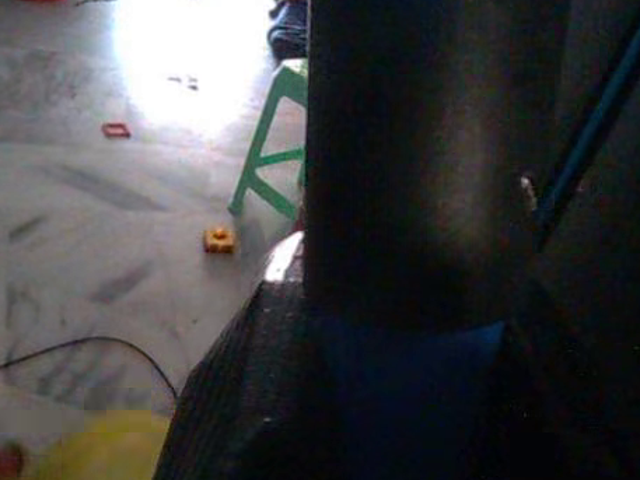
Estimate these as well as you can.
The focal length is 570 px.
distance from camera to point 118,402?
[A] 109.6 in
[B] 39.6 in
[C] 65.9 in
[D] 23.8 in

[B] 39.6 in

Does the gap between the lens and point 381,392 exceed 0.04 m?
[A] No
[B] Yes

[B] Yes

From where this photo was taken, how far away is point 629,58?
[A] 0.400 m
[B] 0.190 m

[A] 0.400 m

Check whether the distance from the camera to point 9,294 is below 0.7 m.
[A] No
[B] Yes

[A] No

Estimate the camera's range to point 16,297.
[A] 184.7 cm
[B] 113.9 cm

[B] 113.9 cm

